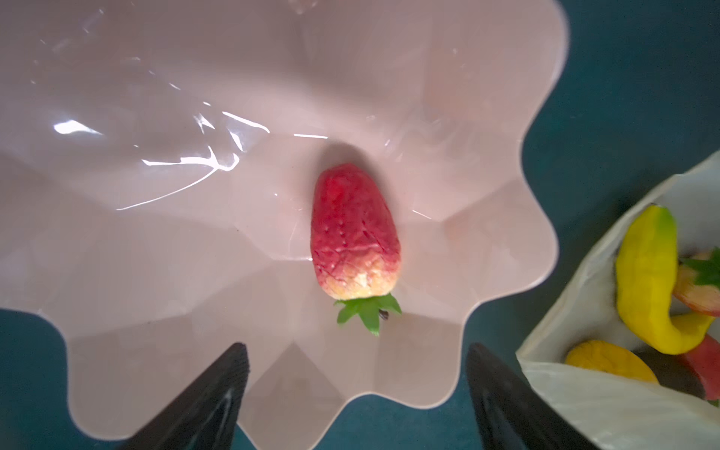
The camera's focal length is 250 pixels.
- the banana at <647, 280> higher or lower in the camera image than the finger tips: Higher.
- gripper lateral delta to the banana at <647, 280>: Right by 237 mm.
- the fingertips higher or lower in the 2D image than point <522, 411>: Higher.
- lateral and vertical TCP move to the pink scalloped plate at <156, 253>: Left by 111 mm, up by 11 mm.
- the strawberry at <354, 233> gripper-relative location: Left by 1 mm, up by 24 mm, forward by 51 mm.
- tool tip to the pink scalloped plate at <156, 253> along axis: 54 mm.
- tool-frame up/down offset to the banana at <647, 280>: Down by 45 mm.
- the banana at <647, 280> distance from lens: 205 mm.
